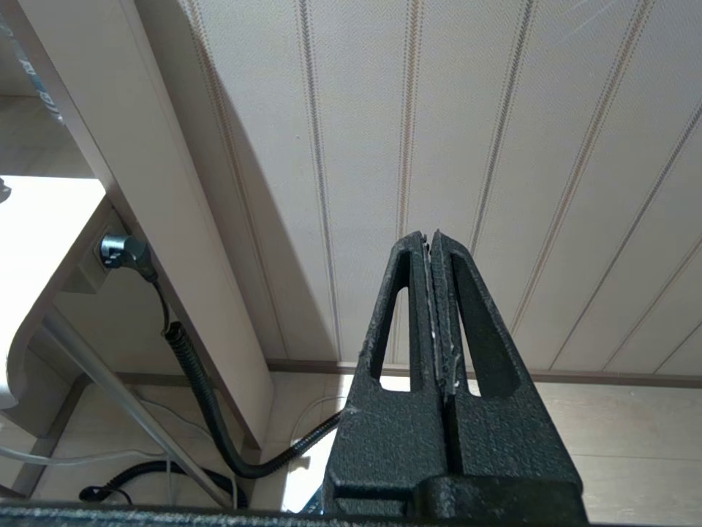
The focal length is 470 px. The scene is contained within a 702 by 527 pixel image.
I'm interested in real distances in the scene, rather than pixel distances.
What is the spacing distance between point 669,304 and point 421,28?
2.179 feet

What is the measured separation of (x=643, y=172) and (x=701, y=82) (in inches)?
5.11

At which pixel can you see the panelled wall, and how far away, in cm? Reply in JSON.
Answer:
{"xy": [574, 146], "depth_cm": 59.1}

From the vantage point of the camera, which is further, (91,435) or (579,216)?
(91,435)

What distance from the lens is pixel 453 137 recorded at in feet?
2.006

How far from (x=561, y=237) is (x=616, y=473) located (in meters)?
0.587

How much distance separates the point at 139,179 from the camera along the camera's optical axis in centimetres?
50.9

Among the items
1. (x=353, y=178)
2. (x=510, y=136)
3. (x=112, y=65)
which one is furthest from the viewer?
(x=353, y=178)

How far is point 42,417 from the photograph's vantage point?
1069 mm

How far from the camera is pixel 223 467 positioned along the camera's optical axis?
1.035 meters

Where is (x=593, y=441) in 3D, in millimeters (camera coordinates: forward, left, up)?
(993, -534, -392)

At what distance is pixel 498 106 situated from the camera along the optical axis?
1.864 feet

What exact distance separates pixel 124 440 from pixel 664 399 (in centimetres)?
123.4

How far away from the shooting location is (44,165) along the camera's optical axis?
1.663 ft

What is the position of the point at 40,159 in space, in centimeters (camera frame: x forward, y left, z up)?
(51.3, 32.3, 10.8)

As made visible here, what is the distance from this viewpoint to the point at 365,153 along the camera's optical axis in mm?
655

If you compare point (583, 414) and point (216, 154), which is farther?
point (583, 414)

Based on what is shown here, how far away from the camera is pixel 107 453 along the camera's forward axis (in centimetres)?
107.1
